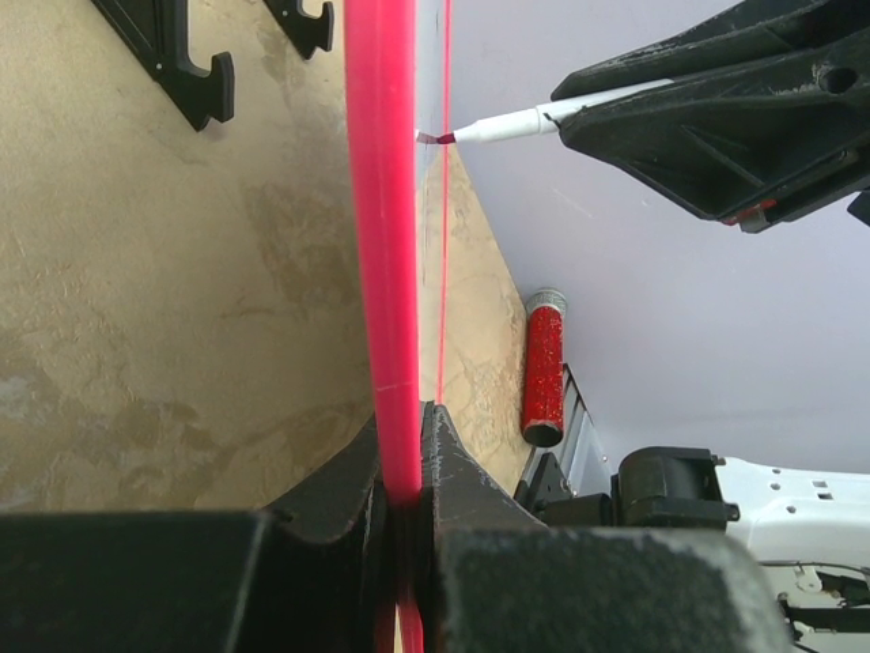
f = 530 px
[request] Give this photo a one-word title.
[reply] Grippers
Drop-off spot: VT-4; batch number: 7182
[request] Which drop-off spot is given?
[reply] Drop-off spot VT-4
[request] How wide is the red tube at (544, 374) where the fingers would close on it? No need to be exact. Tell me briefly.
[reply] A grasp on the red tube at (544, 374) requires a jaw opening of about 4 cm.
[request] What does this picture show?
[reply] A close-up from a robot's gripper shows a bright pink-red strip in its jaws, while another black gripper holds a white marker beside a pale board and a red cylinder lies on a tan surface.
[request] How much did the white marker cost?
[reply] The photo doesn't show what the marker cost, so I can't tell.
